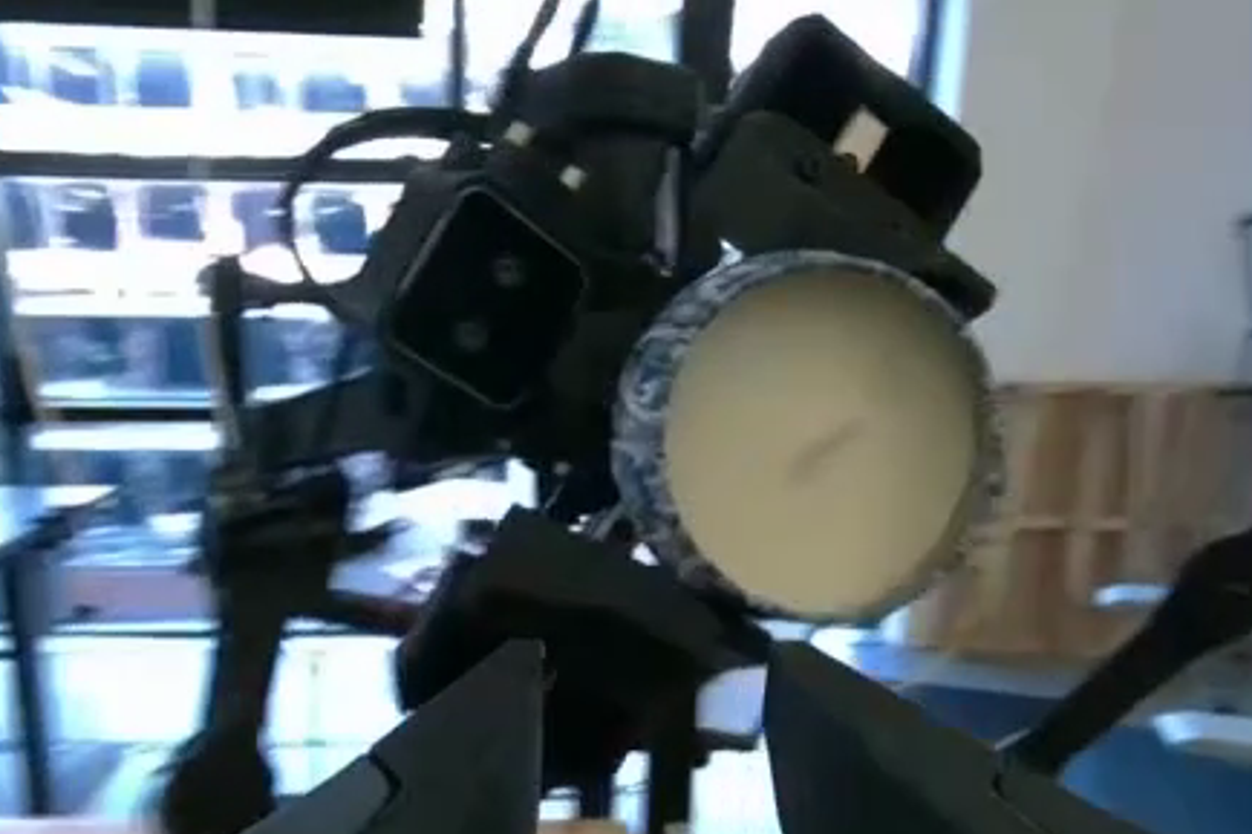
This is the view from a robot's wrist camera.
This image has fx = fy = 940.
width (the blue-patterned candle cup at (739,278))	6.4 cm
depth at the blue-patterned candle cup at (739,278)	15.1 cm
